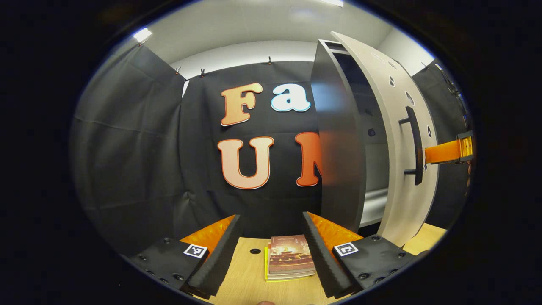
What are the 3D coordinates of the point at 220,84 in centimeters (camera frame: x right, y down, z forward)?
(-35.9, -55.3, 80.1)

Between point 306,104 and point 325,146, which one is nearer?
point 325,146

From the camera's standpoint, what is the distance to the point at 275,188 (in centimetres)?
66.7

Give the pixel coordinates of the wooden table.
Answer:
[245,279]

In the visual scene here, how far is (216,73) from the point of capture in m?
0.831

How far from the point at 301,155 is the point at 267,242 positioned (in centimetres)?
58.6

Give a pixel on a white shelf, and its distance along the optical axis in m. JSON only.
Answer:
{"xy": [372, 203], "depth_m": 0.308}

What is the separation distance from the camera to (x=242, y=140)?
720 mm

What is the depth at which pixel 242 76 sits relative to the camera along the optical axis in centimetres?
80.2

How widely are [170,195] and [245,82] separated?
35.85 inches

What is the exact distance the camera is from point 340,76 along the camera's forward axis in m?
0.253

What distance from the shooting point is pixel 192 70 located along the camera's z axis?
3.381 ft

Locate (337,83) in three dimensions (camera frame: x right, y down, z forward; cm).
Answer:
(17.8, -21.0, 28.2)

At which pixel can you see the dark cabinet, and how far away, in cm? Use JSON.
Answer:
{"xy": [338, 140], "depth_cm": 35.3}

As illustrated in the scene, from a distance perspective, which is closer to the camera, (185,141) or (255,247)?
(255,247)

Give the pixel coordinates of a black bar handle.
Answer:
[418,147]

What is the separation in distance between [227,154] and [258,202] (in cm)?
34.1

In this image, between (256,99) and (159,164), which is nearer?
(159,164)

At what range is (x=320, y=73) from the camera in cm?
39.8

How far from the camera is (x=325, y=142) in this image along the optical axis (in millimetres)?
493

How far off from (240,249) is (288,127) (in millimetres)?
782
